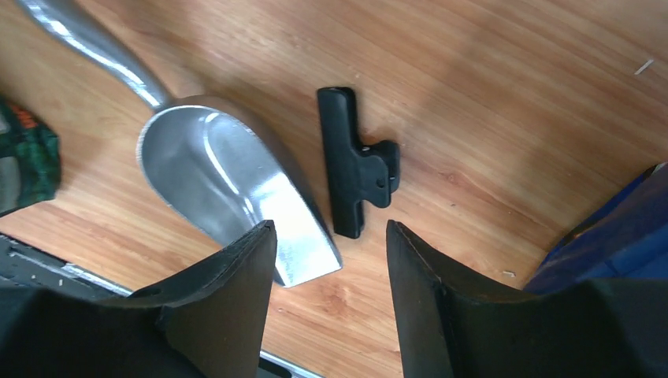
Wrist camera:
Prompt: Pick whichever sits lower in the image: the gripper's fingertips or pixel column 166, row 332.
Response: Pixel column 166, row 332.

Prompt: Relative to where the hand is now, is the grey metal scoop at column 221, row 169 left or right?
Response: Left.

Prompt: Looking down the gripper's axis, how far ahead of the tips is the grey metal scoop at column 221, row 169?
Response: 2.5 inches.

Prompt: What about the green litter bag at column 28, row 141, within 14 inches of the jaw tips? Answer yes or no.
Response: Yes.

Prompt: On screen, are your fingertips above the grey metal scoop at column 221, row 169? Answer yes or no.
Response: No.

